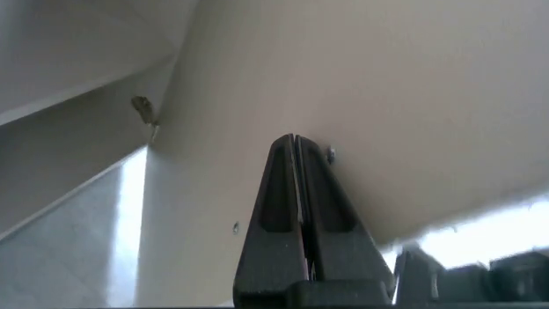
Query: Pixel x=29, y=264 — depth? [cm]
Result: ~52.3 cm
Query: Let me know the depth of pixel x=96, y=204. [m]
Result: ~0.623 m
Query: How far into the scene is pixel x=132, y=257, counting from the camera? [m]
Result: ~0.627 m
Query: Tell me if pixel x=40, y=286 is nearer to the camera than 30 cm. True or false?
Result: false
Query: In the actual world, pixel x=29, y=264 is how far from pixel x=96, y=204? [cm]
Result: ~15.3 cm
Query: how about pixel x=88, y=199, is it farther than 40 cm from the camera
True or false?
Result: true
